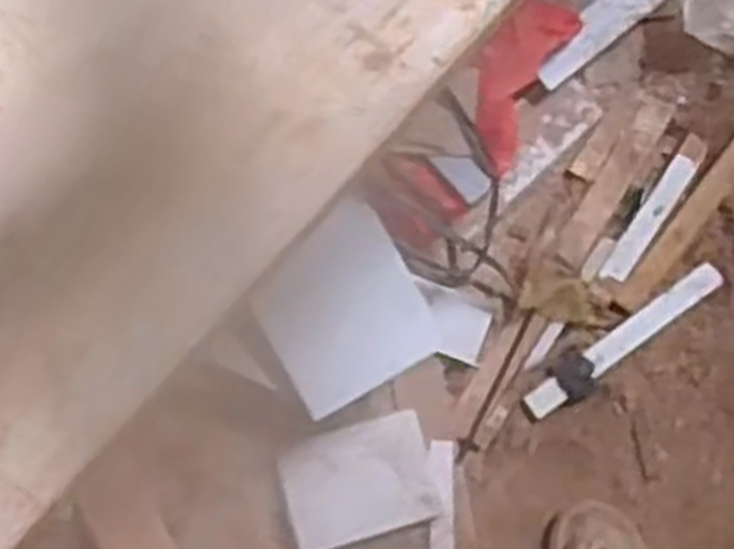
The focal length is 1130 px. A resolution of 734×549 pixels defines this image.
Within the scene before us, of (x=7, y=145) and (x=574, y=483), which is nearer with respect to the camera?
(x=7, y=145)

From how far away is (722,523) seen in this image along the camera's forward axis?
4.244ft

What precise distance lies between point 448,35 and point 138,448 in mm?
830

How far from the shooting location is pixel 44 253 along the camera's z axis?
56.5cm

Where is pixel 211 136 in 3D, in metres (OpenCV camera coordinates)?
(-0.078, -0.070, 0.573)

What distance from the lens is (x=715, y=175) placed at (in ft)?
4.389

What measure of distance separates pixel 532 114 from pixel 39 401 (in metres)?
0.876

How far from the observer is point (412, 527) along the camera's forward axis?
130.9 cm

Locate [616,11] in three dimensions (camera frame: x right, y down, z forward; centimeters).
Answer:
(29.3, -30.9, 129.8)

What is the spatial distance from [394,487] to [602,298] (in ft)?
1.059

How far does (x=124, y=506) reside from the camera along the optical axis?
1.283 metres

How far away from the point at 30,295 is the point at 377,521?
32.09 inches

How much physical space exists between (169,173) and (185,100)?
39mm

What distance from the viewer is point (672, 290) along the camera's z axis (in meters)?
1.329

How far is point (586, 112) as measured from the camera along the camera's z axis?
1336 millimetres

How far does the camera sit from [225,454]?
130.4 cm

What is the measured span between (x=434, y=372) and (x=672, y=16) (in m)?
0.515

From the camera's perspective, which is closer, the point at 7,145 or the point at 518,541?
the point at 7,145

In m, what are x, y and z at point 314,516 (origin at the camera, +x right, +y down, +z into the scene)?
(-0.057, 0.271, 1.317)

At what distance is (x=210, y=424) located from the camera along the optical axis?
1.296 metres

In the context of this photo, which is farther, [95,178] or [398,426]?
[398,426]
